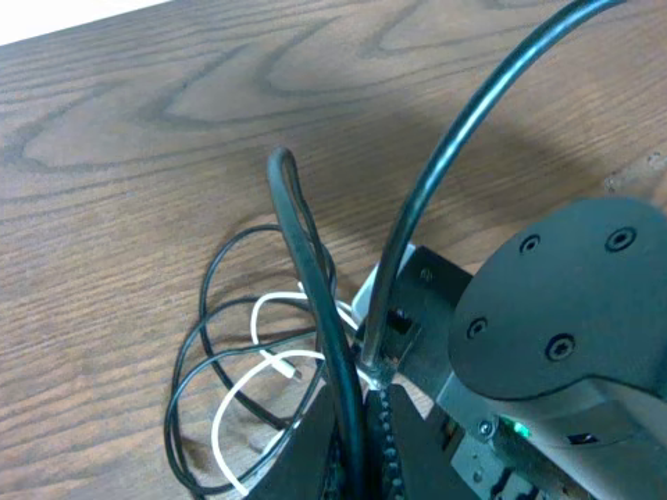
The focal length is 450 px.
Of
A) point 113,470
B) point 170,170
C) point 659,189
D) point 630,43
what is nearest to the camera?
point 113,470

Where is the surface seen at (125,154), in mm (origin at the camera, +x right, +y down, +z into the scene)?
(-168, -77, 376)

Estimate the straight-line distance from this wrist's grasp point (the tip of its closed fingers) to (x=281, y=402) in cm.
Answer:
26.1

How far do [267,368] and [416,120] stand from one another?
0.247m

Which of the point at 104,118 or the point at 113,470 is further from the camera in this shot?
the point at 104,118

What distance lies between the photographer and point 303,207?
37.3 centimetres

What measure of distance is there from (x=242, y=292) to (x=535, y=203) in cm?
26.3

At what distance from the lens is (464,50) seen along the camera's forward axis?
1.382 feet

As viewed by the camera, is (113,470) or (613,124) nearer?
(113,470)

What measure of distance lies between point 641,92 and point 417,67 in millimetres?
227

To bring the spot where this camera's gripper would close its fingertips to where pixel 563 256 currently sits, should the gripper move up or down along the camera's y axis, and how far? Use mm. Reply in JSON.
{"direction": "up", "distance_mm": 32}

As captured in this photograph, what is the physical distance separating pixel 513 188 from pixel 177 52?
31.8 cm

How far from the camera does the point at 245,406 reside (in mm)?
336

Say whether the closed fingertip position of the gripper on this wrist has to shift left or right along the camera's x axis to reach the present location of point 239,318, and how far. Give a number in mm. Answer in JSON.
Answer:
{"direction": "left", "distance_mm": 77}

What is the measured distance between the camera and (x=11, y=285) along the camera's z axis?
347 mm

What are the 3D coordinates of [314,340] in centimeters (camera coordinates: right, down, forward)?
(-1.4, 7.0, 35.1)

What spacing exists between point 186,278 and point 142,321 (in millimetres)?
44

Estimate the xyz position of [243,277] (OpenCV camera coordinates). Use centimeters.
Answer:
(-7.0, 2.1, 35.9)

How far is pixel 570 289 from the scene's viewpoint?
9.3 centimetres

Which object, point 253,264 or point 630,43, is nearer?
point 253,264

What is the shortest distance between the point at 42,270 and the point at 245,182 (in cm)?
16.4

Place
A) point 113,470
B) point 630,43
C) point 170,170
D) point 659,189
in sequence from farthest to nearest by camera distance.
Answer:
point 630,43 > point 659,189 > point 170,170 > point 113,470

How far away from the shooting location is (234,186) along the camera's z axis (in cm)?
37.5

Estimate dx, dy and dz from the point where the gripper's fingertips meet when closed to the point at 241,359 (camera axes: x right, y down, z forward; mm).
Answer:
(-74, 48, 250)

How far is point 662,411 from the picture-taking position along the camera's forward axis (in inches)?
2.51

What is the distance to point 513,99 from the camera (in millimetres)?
413

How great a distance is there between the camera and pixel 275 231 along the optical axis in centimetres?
36.9
